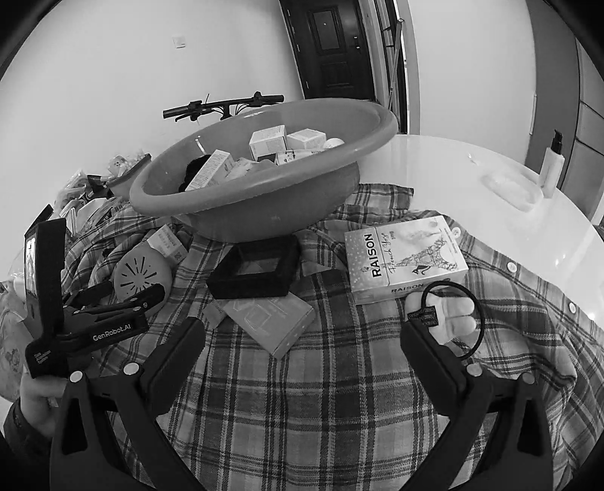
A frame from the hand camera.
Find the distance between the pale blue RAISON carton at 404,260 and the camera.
153 mm
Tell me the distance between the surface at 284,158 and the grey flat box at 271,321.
213 mm
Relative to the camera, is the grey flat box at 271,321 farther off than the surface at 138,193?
No
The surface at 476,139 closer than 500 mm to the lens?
No
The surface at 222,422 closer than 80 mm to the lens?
No
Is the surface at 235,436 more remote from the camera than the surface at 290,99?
No
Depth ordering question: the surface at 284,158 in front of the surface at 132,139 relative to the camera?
Yes
